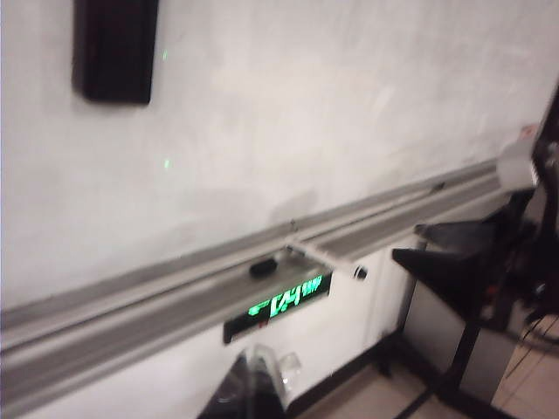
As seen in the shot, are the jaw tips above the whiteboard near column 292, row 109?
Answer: no
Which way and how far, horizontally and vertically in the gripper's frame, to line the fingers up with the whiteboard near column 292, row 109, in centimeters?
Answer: 1.1 to the right and 3.6 down
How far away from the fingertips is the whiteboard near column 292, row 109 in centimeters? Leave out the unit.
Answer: 37.7
